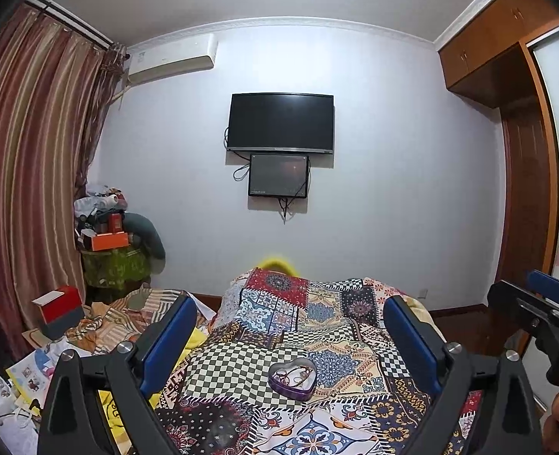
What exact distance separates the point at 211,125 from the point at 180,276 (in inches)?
46.82

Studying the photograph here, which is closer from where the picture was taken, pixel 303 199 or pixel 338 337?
pixel 338 337

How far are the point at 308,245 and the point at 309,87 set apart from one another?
1.171 metres

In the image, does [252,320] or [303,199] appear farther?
[303,199]

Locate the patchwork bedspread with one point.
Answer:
(319, 438)

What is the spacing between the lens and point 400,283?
5.434ft

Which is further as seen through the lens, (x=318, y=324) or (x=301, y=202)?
(x=301, y=202)

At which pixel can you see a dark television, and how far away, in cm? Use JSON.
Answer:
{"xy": [281, 124], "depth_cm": 149.6}

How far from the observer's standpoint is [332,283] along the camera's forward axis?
1016 mm

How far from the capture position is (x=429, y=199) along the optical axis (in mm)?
1552

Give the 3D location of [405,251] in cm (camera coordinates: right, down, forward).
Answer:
(95.8, 17.9, 161.9)

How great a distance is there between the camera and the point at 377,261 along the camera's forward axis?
1.644 m

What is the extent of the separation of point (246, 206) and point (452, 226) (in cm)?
165.4

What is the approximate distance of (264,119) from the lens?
149.9cm

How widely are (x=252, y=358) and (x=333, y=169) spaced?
1.386 m

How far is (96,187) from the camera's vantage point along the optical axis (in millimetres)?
1594

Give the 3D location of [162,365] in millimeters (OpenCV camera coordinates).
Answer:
(-50, 58, 78)

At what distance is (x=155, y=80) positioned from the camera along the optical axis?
158.0 cm

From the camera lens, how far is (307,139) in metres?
1.497
